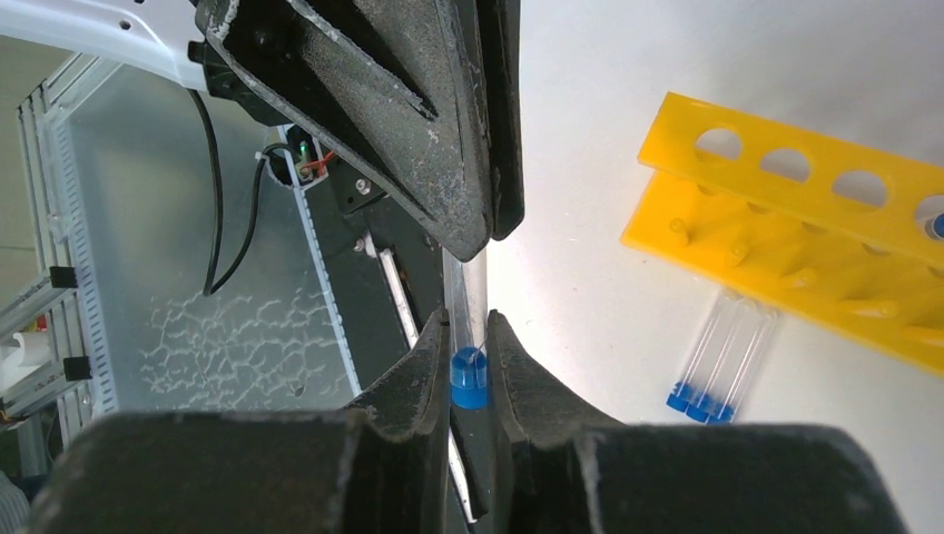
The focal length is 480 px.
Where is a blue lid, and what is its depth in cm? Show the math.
Pixel: (470, 362)
Endpoints: (468, 347), (468, 408)
Apparent size = 408 - 347 = 61 px
Physical size: about 1.8 cm
Depth = focal length * physical size / apparent size = 480 * 1.8 / 61 = 14.2 cm
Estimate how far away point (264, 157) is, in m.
0.48
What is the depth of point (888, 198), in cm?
20.9
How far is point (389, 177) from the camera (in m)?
0.12
